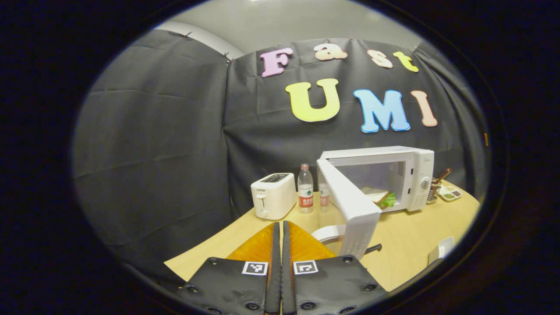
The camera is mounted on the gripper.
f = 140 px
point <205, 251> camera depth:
31cm.
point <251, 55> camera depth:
95cm.
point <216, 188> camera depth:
84cm.
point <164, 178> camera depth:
54cm.
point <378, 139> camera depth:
69cm.
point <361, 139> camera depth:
73cm.
